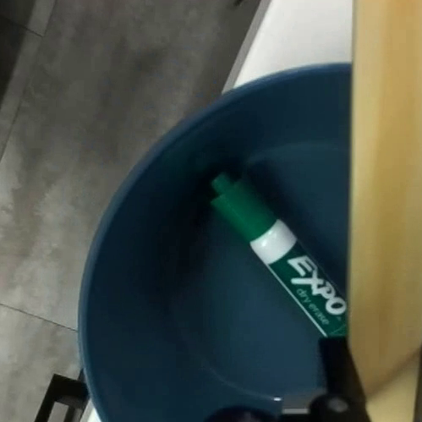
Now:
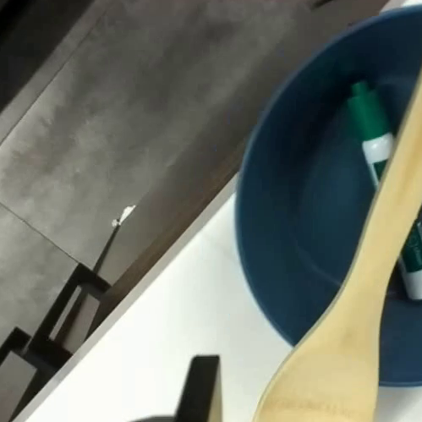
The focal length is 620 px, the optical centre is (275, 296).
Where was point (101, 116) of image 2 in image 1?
[59, 184]
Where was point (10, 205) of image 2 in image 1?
[1, 300]
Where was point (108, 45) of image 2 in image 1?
[42, 112]
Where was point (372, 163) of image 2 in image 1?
[269, 264]
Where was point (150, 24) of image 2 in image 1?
[77, 77]
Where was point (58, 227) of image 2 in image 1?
[54, 305]
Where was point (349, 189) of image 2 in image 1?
[259, 292]
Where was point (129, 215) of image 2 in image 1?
hidden
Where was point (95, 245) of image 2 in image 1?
hidden
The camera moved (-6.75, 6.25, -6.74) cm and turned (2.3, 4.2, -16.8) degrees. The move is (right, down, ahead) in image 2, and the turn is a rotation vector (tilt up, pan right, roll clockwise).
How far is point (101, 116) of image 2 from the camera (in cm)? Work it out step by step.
Match in image 1: (59, 184)
Lens distortion: small
Without the rotation = (59, 184) rotated by (-2.3, -4.2, 16.8) degrees = (49, 141)
Disparity in x = 49 - 101 = -52 px
Pixels from centre = 49 - 275 = -226 px
Depth = (focal length * move right - pixels from centre * move ahead) / disparity = (620 * (-6.75) - (-226) * (-6.74)) / (-52) = (-4185 - 1523.24) / (-52) = -5708.24 / (-52) = 109.8 cm
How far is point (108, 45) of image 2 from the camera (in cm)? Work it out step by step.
Match in image 1: (42, 112)
Lens distortion: small
Without the rotation = (42, 112) rotated by (-2.3, -4.2, 16.8) degrees = (54, 67)
Disparity in x = 54 - 108 = -54 px
Pixels from centre = 54 - 275 = -221 px
Depth = (focal length * move right - pixels from centre * move ahead) / disparity = (620 * (-6.75) - (-221) * (-6.74)) / (-54) = (-4185 - 1489.54) / (-54) = -5674.54 / (-54) = 105.1 cm
